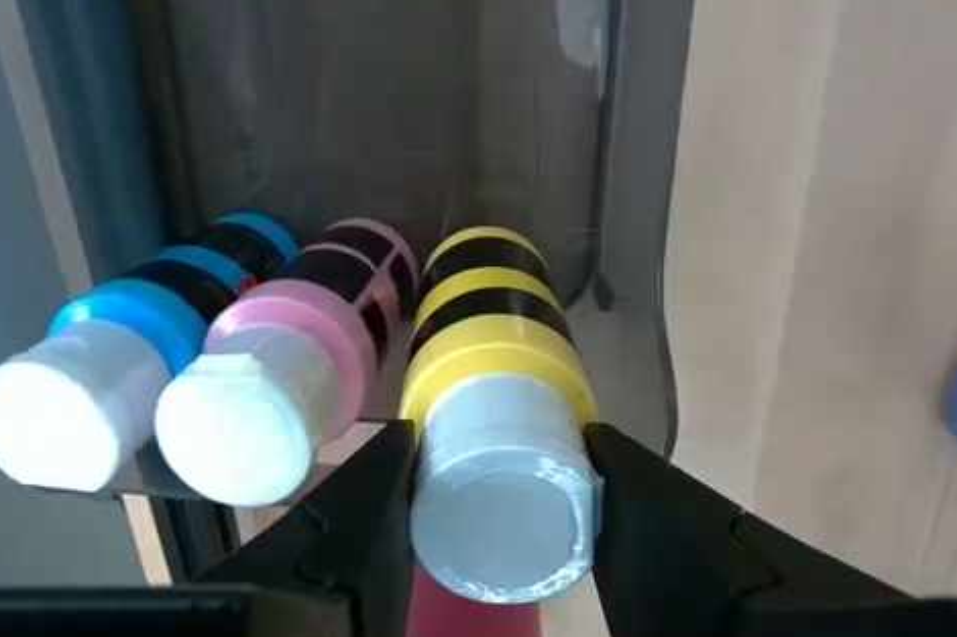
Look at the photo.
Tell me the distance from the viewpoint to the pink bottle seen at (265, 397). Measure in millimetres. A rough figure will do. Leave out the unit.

99

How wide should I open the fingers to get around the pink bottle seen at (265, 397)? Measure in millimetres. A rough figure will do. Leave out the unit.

30

